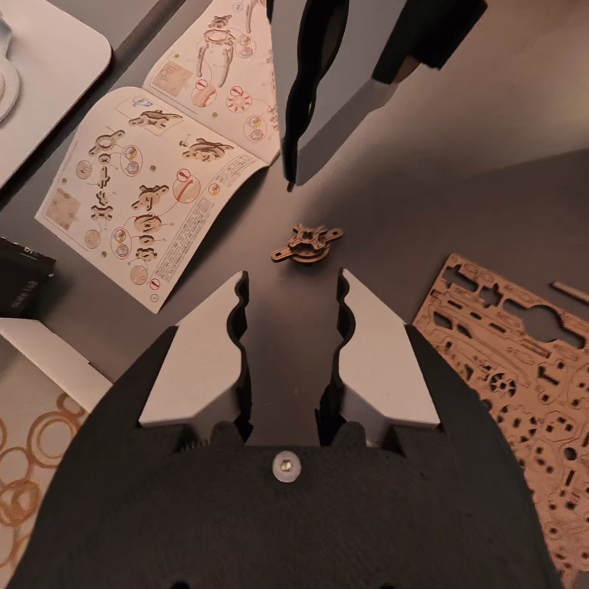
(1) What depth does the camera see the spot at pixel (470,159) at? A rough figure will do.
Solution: Maybe 19 cm.
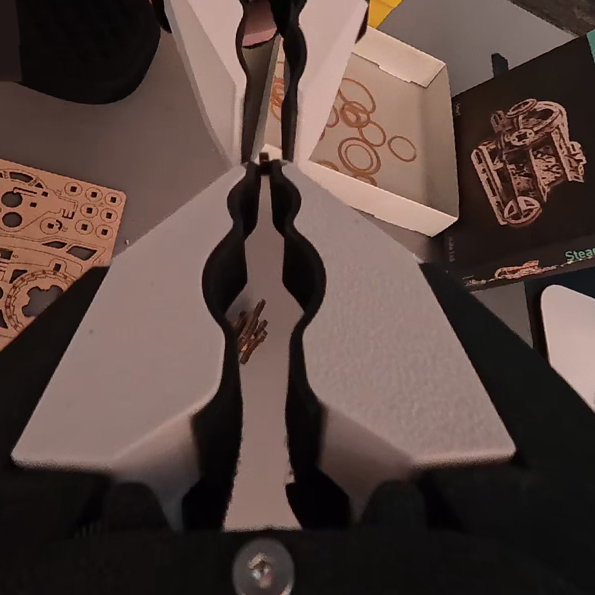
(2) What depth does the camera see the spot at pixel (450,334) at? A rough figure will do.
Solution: Maybe 8 cm.
